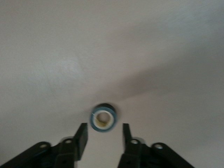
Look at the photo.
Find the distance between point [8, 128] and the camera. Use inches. 11.2 inches
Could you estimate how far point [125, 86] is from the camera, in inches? 10.0 inches
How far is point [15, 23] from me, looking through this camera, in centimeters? 23.4 centimeters
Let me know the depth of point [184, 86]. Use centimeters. 24.8 centimeters
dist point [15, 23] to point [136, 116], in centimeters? 27.7 centimeters
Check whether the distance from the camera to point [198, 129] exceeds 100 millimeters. yes
